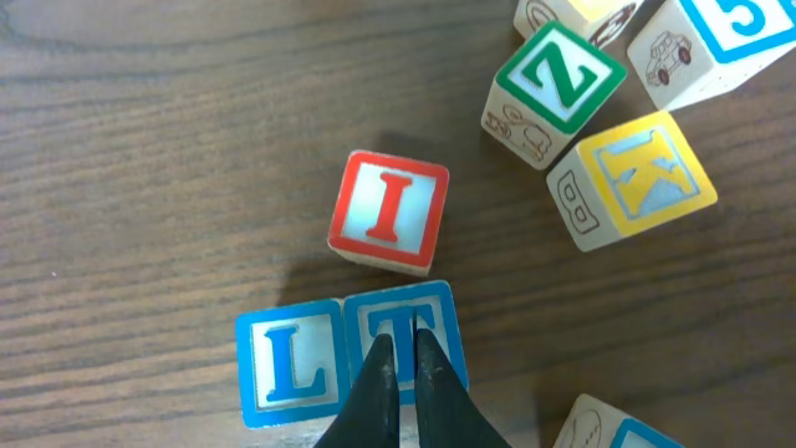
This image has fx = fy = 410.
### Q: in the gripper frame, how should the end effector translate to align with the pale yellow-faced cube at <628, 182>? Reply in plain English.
You'd go 0.066 meters to the right and 0.034 meters up.

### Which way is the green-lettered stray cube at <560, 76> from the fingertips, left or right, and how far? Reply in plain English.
0.050 meters to the right.

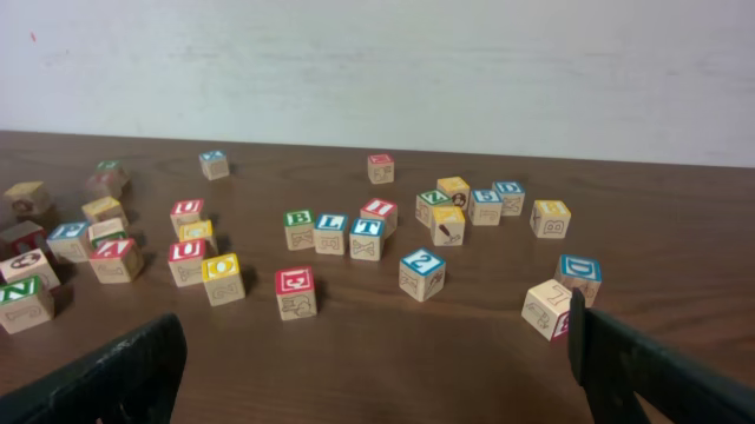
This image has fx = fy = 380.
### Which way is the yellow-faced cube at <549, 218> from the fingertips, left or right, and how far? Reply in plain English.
0.182 meters to the right.

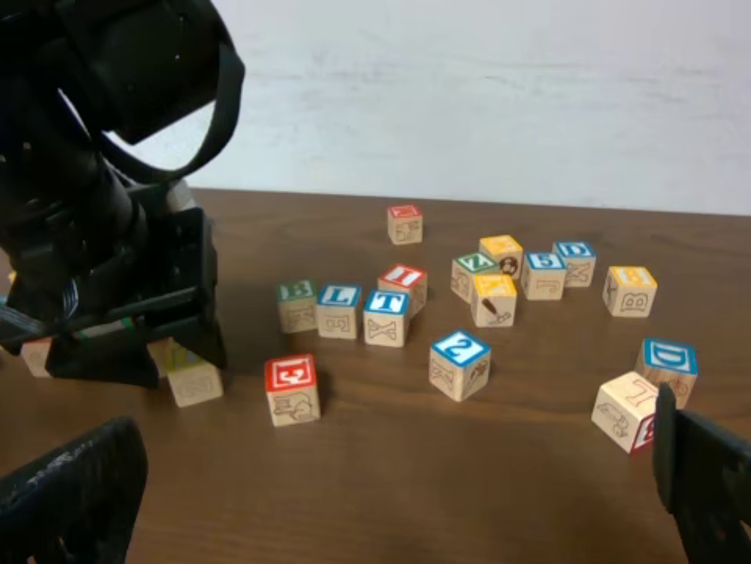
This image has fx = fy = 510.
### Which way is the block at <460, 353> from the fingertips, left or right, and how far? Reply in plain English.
0.040 meters to the right.

